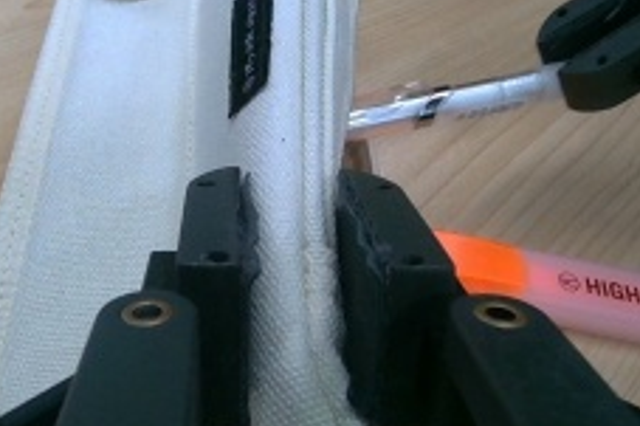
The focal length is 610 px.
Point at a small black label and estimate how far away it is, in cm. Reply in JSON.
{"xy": [252, 4], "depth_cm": 16.4}
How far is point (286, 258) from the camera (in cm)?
10.2
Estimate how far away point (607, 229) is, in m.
0.236
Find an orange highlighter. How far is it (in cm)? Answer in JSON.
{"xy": [601, 300], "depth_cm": 20.1}
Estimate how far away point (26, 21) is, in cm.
24.4
